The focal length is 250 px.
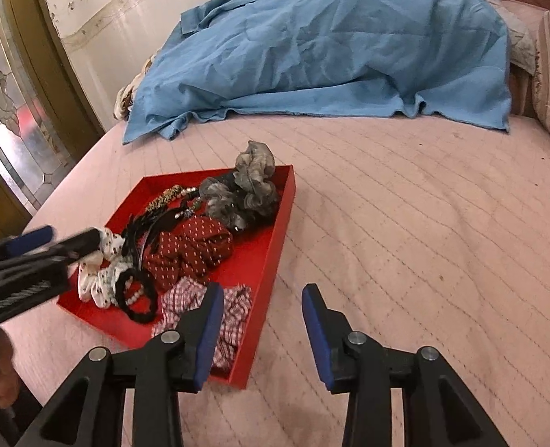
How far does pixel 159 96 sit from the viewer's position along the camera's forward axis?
0.538 m

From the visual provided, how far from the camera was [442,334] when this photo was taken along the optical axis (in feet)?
0.495

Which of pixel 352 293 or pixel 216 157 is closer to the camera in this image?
pixel 352 293

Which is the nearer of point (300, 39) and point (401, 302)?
point (401, 302)

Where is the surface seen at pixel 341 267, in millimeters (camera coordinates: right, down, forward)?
(60, 40, 218)

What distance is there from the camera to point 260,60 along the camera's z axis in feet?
1.441

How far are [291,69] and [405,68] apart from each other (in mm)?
233

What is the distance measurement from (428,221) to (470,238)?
0.054 m

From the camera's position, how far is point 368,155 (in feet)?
1.068

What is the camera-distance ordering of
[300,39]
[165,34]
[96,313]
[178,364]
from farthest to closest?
1. [165,34]
2. [300,39]
3. [96,313]
4. [178,364]

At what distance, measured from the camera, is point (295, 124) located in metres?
0.434

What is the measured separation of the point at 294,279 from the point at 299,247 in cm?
3.6

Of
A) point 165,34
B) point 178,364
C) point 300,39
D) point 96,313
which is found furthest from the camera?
point 165,34

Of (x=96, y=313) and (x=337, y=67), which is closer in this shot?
(x=96, y=313)

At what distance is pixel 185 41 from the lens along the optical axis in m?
0.587

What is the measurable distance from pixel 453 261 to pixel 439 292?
3.8 centimetres

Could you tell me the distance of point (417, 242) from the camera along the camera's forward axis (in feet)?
0.708

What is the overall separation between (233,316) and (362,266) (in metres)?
0.121

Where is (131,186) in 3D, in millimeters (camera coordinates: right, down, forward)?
(-265, -68, 405)

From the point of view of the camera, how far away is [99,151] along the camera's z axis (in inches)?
24.47

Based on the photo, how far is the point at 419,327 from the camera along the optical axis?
0.162m

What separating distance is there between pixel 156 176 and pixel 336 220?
0.262m

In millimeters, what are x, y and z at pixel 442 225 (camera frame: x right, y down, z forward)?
(177, 2, 221)
